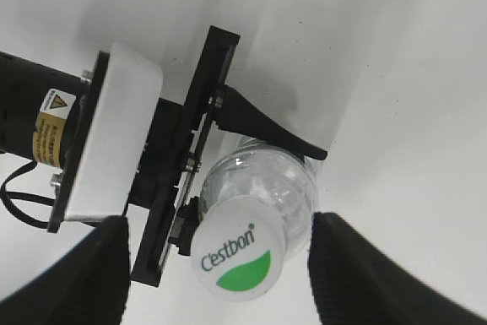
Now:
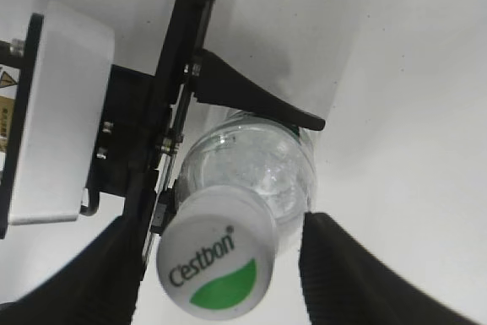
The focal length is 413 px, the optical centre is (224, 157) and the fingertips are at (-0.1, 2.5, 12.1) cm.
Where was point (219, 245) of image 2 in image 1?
[242, 238]
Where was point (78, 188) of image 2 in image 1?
[124, 194]
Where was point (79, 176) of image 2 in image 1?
[126, 184]
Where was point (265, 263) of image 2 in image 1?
[278, 254]
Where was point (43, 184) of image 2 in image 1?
[98, 188]
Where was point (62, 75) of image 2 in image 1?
[121, 102]
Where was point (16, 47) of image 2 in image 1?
[86, 77]
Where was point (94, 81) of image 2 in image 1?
[145, 107]
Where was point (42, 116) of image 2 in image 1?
[102, 132]
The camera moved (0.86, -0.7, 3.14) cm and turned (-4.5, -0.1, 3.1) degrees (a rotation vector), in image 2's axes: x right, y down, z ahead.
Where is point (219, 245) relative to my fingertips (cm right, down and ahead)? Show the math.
In image 1: (242, 238)
Lens distortion: small
With the camera's turn undone = (242, 238) rotated by (4.5, 0.1, -3.1) degrees = (246, 204)
Disparity in y = 204 − 245 = -41 px
Pixels from centre = 204 − 157 = 47 px
Depth = (focal length × move down − pixels from centre × move ahead) / disparity = (413 × (-0.7) − 47 × 3.14) / (-41) = (-289.1 − 147.58) / (-41) = -436.68 / (-41) = 10.7 cm
Right of the camera = (x − centre x) × depth / focal length = (219 − 224) × 10.7 / 413 = -0.1 cm
Down from the camera = (y − centre y) × depth / focal length = (245 − 157) × 10.7 / 413 = 2.3 cm
From the fingertips = (right, down, depth) − fingertips = (-0.1, 2.3, 10.7) − (-0.1, 2.5, 12.1) = (0.0, -0.2, -1.4) cm
Between the fingers? yes
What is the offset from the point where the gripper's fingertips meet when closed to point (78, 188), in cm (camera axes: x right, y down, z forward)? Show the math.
In image 1: (124, 194)
Lens distortion: small
With the camera's turn undone = (124, 194) rotated by (4.5, 0.1, -3.1) degrees = (126, 167)
Disparity in x = 126 − 78 = 48 px
Pixels from centre = 126 − 224 = -98 px
Depth = (focal length × move right − pixels from centre × move ahead) / disparity = (413 × 0.86 − (-98) × 3.14) / 48 = (355.18 − (-307.72)) / 48 = 662.9 / 48 = 13.8 cm
Right of the camera = (x − centre x) × depth / focal length = (78 − 224) × 13.8 / 413 = -4.9 cm
Down from the camera = (y − centre y) × depth / focal length = (188 − 157) × 13.8 / 413 = 1.0 cm
From the fingertips = (right, down, depth) − fingertips = (-4.9, 1.0, 13.8) − (-0.1, 2.5, 12.1) = (-4.8, -1.5, 1.7) cm
Between the fingers? no
